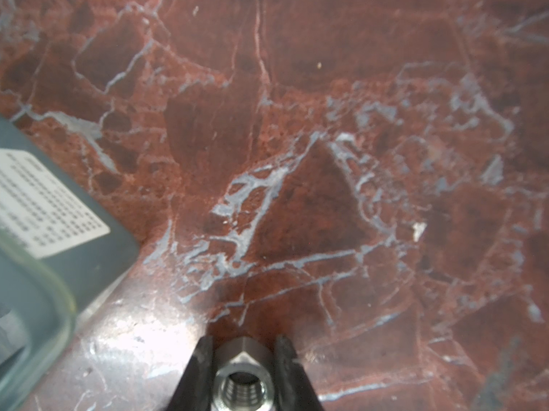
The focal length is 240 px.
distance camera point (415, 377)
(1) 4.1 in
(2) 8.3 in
1
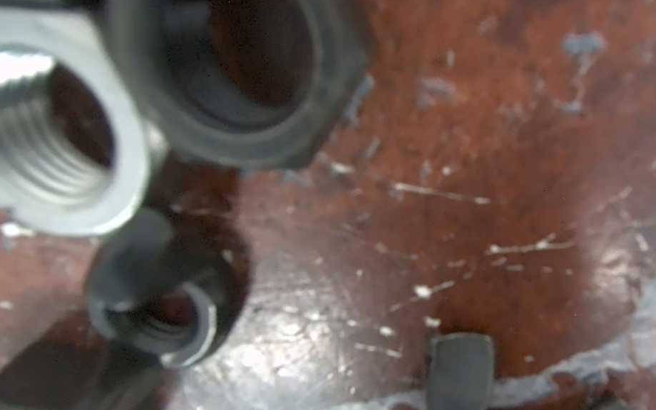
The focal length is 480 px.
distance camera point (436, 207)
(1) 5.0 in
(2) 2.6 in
2
